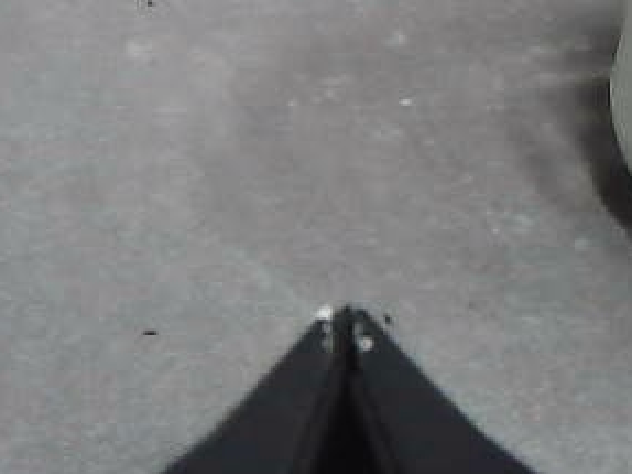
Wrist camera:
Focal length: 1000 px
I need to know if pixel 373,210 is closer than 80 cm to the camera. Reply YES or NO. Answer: YES
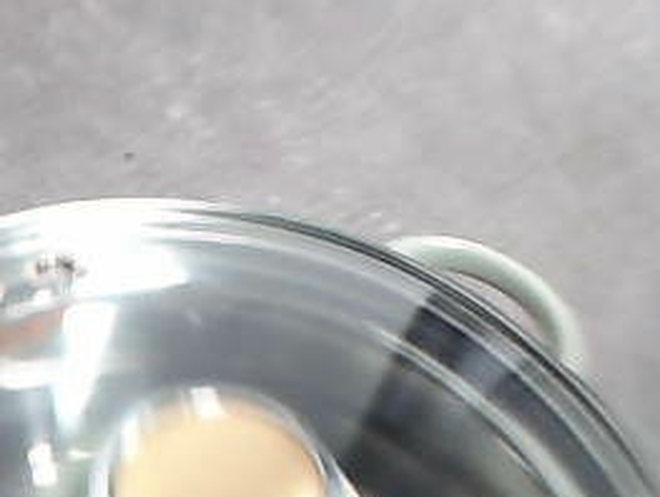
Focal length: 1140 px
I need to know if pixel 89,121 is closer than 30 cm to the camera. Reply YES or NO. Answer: NO
